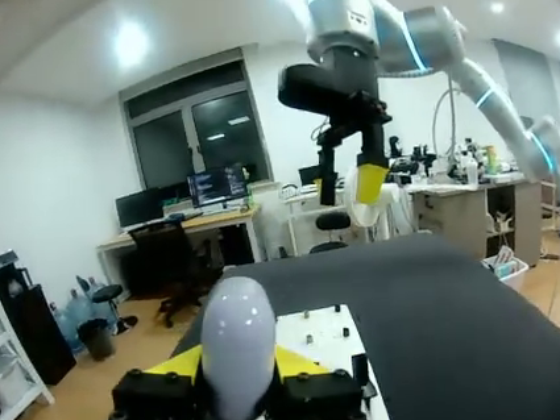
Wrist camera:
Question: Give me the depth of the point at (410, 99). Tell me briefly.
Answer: I'd say 2.72 metres.

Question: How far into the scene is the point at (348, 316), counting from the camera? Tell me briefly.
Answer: Roughly 0.46 metres from the viewpoint.

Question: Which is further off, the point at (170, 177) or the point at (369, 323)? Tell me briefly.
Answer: I'd go with the point at (170, 177).

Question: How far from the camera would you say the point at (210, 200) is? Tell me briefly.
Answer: Roughly 2.75 metres.

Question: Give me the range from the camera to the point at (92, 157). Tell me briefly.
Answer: The camera is 2.60 metres from the point at (92, 157).

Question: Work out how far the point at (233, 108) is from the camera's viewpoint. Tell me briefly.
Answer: The camera is 3.09 metres from the point at (233, 108).

